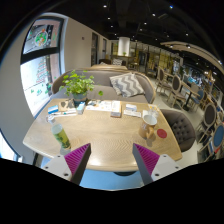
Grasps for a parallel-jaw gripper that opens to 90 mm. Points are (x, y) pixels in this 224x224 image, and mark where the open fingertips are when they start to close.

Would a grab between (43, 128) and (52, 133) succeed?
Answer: No

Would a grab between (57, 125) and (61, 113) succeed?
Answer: No

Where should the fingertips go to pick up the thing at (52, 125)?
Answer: [[50, 131], [55, 118]]

